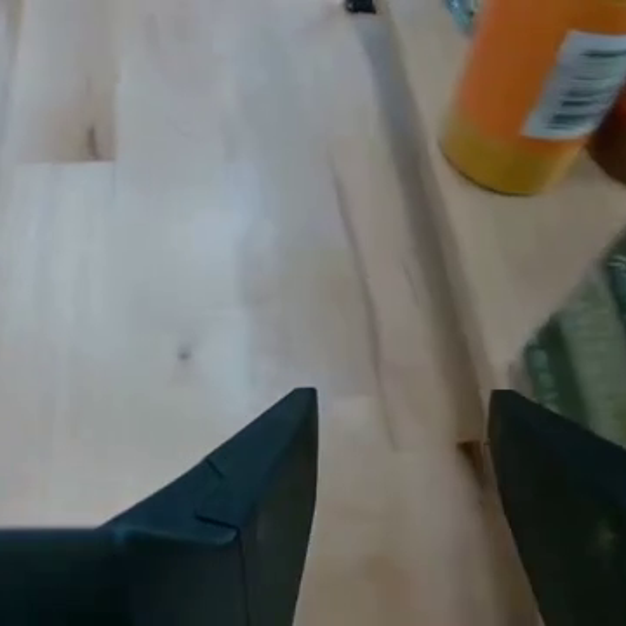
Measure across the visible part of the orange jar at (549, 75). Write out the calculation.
Physical size ≈ 4.4 cm
Endpoints: (477, 30), (606, 112)
Size in the image = √((606 − 477)² + (112 − 30)²) = 153 px
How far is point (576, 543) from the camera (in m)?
0.072
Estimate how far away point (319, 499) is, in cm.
17.3
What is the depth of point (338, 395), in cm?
19.1
